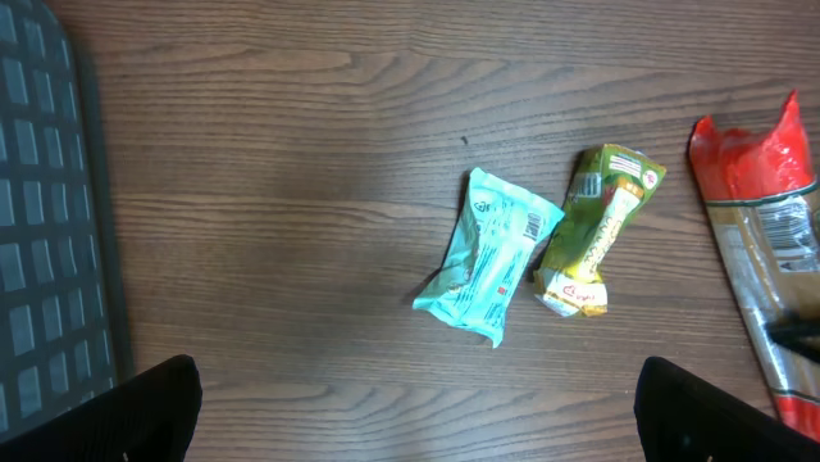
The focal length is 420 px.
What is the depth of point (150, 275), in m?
0.355
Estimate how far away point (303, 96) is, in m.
0.347
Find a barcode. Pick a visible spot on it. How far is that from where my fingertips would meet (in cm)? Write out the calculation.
Where the fingertips would meet: at (407, 380), depth ≈ 9.5 cm
Barcode: at (784, 216), depth ≈ 31.2 cm
Ahead = object depth − fingertip depth = 31.2 − 9.5 = 21.7 cm
Right of the fingertips ≈ 28.4 cm
Down from the fingertips ≈ -4.6 cm
Straight-line distance = √(ahead² + right² + down²) = √(21.7² + 28.4² + (-4.6)²) = 36.0 cm
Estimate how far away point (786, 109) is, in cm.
29.1
